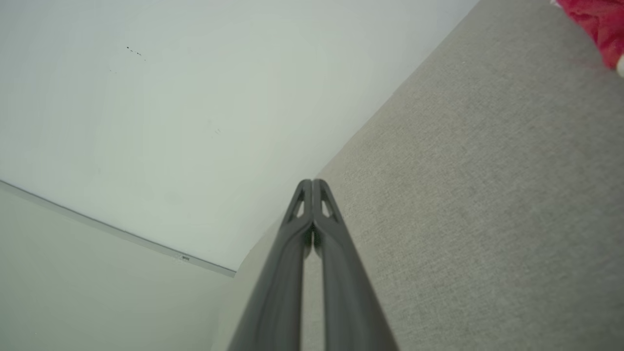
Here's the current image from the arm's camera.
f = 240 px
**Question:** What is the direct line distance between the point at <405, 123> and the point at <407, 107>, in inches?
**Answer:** 1.2 in.

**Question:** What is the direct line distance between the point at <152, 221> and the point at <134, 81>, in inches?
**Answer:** 22.3 in.

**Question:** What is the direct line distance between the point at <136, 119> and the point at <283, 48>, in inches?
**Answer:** 18.7 in.

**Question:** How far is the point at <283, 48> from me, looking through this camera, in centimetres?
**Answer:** 53.9 cm.

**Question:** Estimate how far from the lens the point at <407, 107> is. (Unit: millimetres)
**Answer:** 334 mm.

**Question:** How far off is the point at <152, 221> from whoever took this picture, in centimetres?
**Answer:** 93.0 cm.

